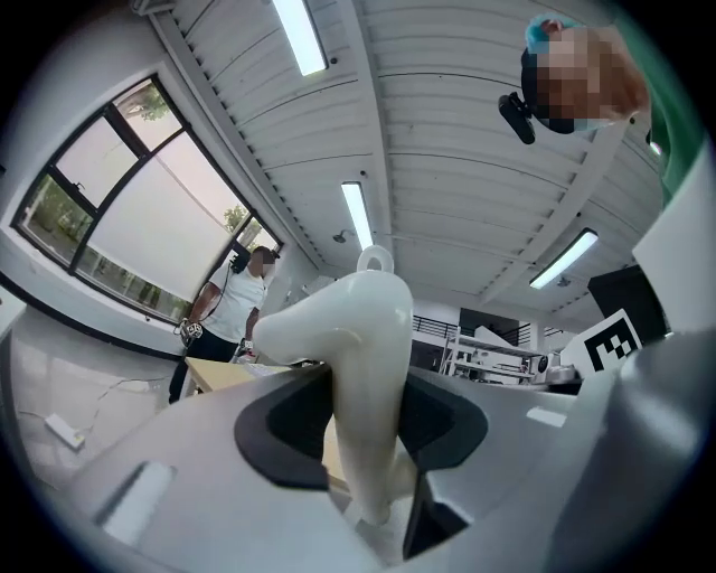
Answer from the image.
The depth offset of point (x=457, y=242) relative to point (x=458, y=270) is -2 ft.
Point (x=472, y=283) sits 9 ft from the camera.
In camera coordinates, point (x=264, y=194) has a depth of 7 ft.
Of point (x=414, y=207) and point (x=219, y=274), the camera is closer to point (x=219, y=274).
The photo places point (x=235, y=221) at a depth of 7 ft.
